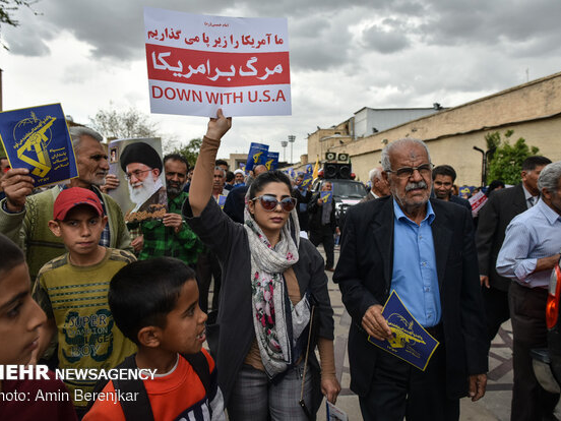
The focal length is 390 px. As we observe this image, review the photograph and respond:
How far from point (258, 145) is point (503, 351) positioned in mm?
5459

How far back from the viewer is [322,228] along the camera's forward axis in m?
8.34

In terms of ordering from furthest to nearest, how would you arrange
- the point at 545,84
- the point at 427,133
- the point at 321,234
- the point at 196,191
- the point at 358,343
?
the point at 427,133 → the point at 545,84 → the point at 321,234 → the point at 358,343 → the point at 196,191

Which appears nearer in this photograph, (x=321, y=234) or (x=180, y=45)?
(x=180, y=45)

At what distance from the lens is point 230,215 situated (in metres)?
4.50

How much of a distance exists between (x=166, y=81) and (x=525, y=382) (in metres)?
3.15

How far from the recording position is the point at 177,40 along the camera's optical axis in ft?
7.08

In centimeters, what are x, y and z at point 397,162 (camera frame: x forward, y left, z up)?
(225, -68, 28)

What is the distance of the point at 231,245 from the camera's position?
6.76 feet

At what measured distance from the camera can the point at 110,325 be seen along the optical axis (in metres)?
1.90

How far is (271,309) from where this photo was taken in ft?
6.41

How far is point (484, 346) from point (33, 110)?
2.83m

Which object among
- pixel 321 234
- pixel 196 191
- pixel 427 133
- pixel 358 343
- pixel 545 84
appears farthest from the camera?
pixel 427 133

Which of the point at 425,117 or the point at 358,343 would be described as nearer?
the point at 358,343

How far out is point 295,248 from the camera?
2.09 meters

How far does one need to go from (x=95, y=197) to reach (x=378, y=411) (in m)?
1.90

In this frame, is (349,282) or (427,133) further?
(427,133)

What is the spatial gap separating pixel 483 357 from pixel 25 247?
261 centimetres

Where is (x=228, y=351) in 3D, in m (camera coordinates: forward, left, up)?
(1.93, 0.26, -0.70)

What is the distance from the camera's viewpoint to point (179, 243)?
3696 millimetres

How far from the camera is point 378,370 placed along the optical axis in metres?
2.16

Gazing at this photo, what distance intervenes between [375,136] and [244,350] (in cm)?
3030

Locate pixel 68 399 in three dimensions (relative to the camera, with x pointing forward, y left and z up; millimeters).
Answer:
(1209, 661, -588)
